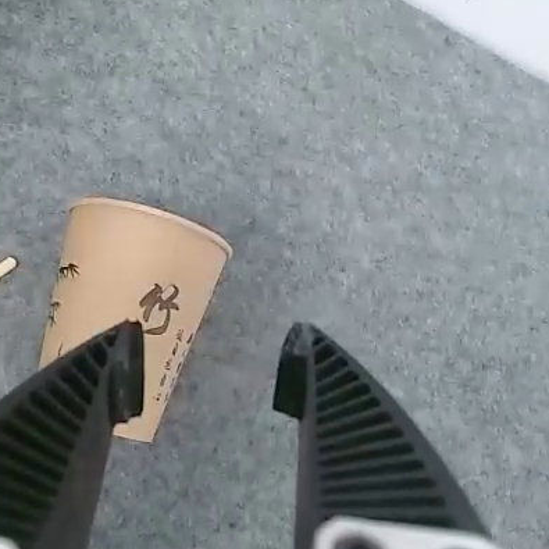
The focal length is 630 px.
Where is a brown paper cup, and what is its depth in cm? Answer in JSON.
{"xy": [142, 263], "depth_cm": 24.5}
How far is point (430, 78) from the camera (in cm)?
44.0
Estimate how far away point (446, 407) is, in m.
0.38
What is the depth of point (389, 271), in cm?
38.3
